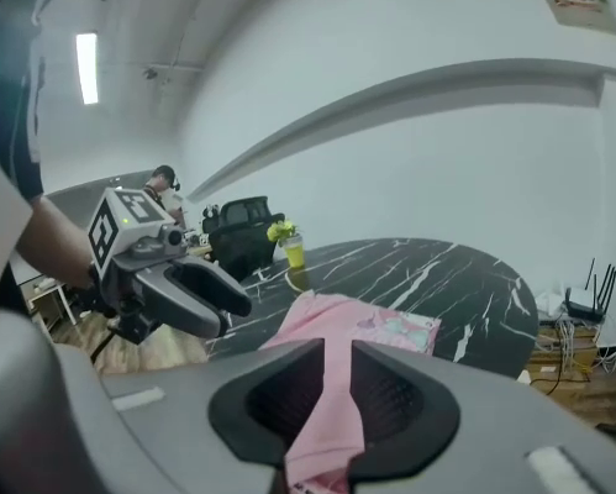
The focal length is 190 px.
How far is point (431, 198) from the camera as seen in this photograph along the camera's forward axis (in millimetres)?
833

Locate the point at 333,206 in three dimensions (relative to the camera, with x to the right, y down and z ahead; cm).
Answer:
(17.9, -28.6, 129.3)

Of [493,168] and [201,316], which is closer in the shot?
[201,316]

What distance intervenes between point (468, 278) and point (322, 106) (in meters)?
1.152

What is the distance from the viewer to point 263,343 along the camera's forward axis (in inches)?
12.08

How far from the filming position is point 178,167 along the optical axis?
3.441 metres

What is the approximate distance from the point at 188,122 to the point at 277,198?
2545 millimetres

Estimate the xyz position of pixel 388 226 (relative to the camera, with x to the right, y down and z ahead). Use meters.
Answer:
(0.483, -0.127, 1.051)

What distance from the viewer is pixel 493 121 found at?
0.506 meters

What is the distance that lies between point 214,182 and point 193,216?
1.619m

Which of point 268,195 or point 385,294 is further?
point 268,195

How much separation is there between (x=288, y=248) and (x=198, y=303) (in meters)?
0.490

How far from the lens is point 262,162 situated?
1730 mm

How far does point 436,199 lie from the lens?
81.6cm

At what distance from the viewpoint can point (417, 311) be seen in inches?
11.29

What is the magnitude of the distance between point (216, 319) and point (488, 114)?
1195 mm

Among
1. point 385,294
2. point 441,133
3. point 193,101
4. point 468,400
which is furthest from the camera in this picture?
point 193,101

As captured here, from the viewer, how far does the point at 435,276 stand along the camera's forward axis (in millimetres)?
384

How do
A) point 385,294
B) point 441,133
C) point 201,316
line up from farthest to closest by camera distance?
point 441,133 > point 385,294 > point 201,316

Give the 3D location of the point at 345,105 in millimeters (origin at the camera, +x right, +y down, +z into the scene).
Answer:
(192, -852, 947)

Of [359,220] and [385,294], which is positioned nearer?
[385,294]

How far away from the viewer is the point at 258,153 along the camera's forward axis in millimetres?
1731

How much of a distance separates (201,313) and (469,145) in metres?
1.125
